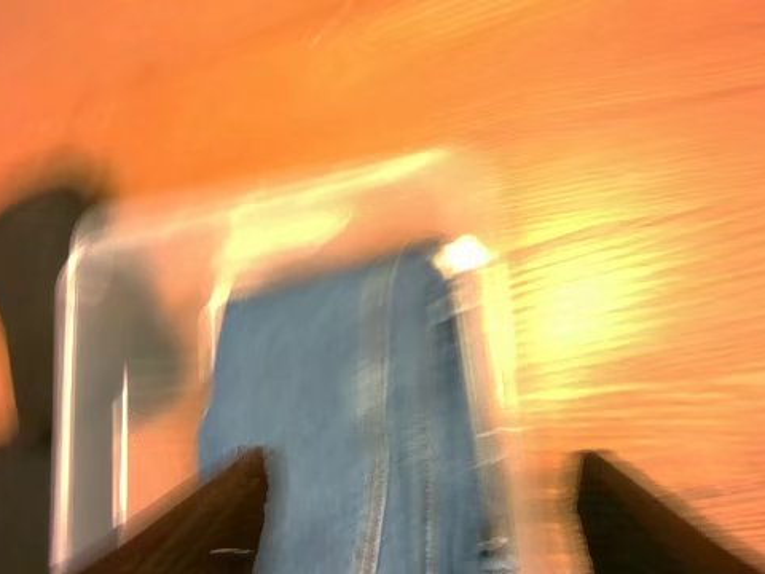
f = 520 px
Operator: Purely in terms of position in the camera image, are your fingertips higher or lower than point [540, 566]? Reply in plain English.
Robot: The fingertips are higher in the camera image.
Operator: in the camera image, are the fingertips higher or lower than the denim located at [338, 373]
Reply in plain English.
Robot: In the camera image, the fingertips appear lower than the denim located at [338, 373].
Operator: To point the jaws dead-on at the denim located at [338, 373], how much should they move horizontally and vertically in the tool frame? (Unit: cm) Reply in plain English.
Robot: The in-plane displacement from the gripper axis to the denim located at [338, 373] amounts to 6.0 centimeters left and 13.7 centimeters down.
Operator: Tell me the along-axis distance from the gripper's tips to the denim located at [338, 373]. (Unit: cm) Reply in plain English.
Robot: The axial distance from the jaws to the denim located at [338, 373] is 23.4 centimeters.
